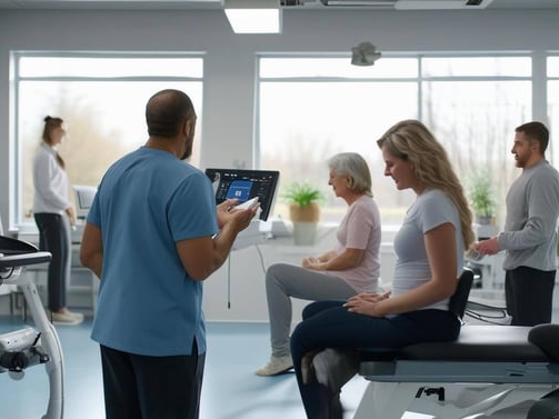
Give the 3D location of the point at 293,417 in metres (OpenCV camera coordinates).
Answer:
(0.07, 0.99, 3.40)

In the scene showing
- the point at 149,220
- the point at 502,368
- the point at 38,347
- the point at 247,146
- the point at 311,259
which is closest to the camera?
the point at 149,220

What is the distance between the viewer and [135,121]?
6750 mm

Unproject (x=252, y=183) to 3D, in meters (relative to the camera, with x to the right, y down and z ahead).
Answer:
(-0.12, -0.11, 3.18)

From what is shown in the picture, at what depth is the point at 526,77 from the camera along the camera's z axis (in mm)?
6477

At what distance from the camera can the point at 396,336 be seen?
2471mm

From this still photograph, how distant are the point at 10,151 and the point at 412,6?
4.15m

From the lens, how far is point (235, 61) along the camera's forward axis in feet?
21.2

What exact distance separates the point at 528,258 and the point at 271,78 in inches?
149

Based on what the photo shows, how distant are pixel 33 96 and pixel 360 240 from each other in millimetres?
4283

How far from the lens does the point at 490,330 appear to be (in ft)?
9.05

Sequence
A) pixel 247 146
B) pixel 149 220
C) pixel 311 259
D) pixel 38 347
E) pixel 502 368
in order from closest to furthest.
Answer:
1. pixel 149 220
2. pixel 502 368
3. pixel 38 347
4. pixel 311 259
5. pixel 247 146

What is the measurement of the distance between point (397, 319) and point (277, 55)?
452 centimetres

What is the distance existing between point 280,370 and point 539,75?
3896 millimetres

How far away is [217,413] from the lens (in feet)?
11.3

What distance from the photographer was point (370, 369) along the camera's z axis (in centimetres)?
245

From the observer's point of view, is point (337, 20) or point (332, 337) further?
point (337, 20)

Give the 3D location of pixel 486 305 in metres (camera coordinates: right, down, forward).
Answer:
(1.13, 0.52, 3.89)

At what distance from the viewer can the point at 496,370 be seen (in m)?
2.46

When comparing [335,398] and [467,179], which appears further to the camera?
[467,179]

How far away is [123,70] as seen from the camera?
6.71 m

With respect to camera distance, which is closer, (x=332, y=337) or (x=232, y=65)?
(x=332, y=337)

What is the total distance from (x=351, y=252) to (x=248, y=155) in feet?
9.26
